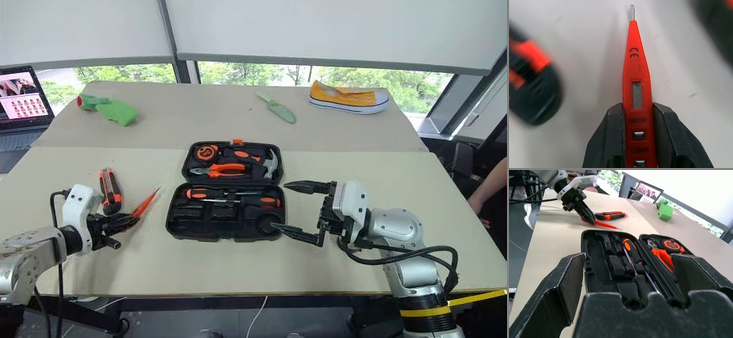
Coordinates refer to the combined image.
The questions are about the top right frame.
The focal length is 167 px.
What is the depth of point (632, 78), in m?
0.091
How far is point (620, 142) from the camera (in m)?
0.063
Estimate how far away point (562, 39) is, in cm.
11.4
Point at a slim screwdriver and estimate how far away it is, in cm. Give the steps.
Location: (636, 95)
Opposite edges: (622, 93), (650, 92)
Size in pixels = sqrt((650 - 622)^2 + (93 - 92)^2) = 28 px
Real size ≈ 1.5 cm
Distance = focal length * real size / size in pixels = 167 * 1.5 / 28 = 8.9 cm
